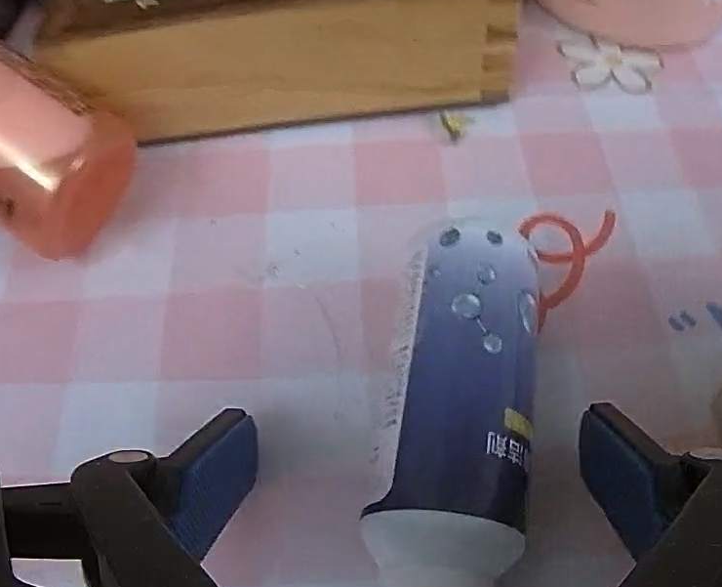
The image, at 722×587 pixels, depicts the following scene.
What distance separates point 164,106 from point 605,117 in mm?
141

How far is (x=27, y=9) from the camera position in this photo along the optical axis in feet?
0.861

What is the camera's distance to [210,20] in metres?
0.189

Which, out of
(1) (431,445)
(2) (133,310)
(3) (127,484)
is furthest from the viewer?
(2) (133,310)

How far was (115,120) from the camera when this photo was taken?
0.184m

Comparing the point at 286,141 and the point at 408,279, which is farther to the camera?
the point at 286,141

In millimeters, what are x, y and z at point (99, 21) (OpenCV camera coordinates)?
(-76, -76, 189)

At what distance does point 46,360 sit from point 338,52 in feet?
0.388

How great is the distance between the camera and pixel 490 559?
12.6cm

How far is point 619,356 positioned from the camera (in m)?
0.177

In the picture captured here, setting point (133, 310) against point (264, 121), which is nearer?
point (133, 310)

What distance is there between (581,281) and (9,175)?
0.502 feet

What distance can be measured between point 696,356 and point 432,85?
11.1cm

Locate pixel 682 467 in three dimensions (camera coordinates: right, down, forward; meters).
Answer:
(0.048, 0.027, 0.101)

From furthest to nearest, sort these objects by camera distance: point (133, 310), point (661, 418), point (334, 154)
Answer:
point (334, 154) > point (133, 310) > point (661, 418)

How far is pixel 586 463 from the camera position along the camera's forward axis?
0.466 ft

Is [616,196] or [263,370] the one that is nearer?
[263,370]

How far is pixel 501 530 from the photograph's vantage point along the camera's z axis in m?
0.126

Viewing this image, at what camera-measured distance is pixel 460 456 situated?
13.1 centimetres

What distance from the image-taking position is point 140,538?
0.260 ft

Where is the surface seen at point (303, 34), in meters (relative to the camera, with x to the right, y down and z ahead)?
(-0.017, -0.072, 0.196)

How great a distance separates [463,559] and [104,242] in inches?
5.29
